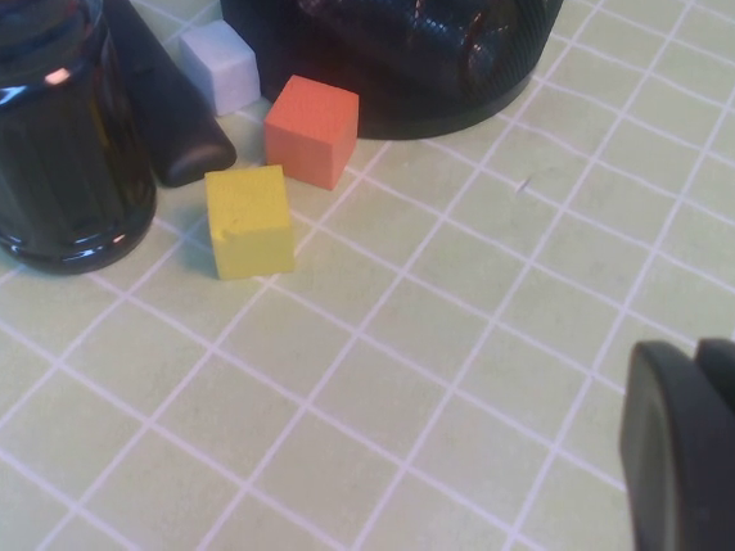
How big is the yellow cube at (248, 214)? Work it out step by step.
Actual size: about 4.8 cm
Opposite edges: (242, 170), (257, 274)
Size in pixels = sqrt((257 - 242)^2 + (274 - 170)^2) = 105 px
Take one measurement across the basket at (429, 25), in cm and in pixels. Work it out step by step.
Actual size: about 16.4 cm
Opposite edges: (243, 37), (546, 37)
Size in pixels = 546 - 243 = 303 px
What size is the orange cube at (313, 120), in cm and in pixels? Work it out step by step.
Actual size: about 4.9 cm
Opposite edges: (295, 177), (326, 85)
Size in pixels = sqrt((326 - 295)^2 + (177 - 85)^2) = 97 px
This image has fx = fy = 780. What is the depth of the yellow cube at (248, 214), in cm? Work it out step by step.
Depth = focal length * actual size / size in pixels = 780 * 4.8 / 105 = 35.7 cm
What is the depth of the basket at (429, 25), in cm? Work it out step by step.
Depth = focal length * actual size / size in pixels = 780 * 16.4 / 303 = 42.2 cm
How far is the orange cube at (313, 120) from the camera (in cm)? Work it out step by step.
Depth = focal length * actual size / size in pixels = 780 * 4.9 / 97 = 39.4 cm
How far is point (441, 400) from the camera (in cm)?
33.7
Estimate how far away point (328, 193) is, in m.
0.398
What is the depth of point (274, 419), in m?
0.327
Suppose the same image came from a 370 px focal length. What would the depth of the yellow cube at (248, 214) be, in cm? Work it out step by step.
Depth = focal length * actual size / size in pixels = 370 * 4.8 / 105 = 16.9 cm
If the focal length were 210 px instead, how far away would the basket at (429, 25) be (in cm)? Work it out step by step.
Depth = focal length * actual size / size in pixels = 210 * 16.4 / 303 = 11.4 cm
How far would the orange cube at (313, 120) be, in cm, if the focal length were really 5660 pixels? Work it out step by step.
Depth = focal length * actual size / size in pixels = 5660 * 4.9 / 97 = 285.9 cm
